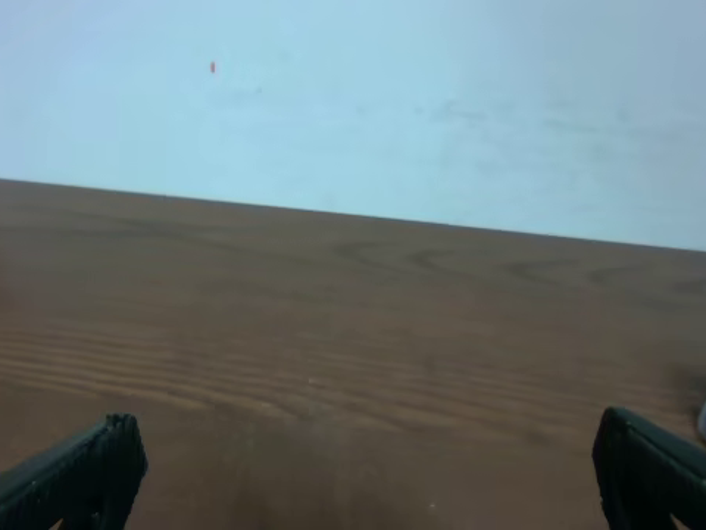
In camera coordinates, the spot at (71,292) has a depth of 437 mm.
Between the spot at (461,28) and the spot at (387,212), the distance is 230 mm.
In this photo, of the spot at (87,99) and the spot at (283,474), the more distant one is the spot at (87,99).
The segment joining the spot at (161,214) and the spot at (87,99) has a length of 166 mm.
